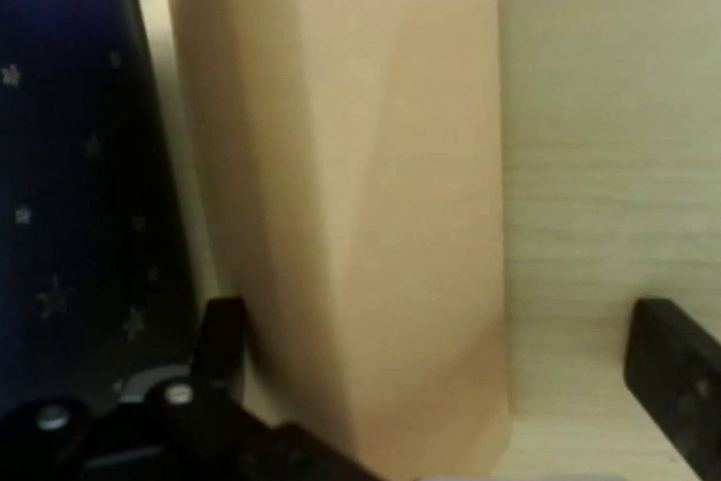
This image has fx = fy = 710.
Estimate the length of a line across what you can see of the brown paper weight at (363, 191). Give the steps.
Physical size ≈ 6.0 cm
Opposite edges: (210, 196), (501, 187)
Size in the image = √((501 − 210)² + (196 − 187)²) = 291 px
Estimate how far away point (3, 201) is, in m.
0.138
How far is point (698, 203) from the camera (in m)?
0.145
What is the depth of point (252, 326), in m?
0.151
